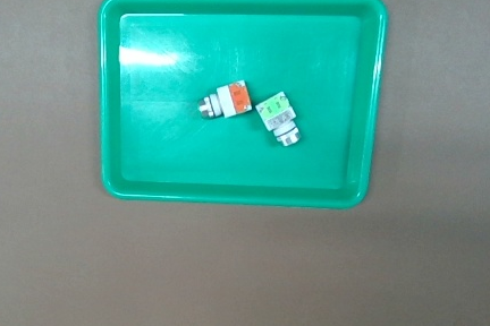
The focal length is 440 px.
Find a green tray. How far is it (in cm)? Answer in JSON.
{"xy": [172, 45], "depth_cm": 54.8}
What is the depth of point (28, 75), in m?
0.572
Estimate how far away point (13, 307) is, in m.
0.656
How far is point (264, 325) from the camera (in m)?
0.628
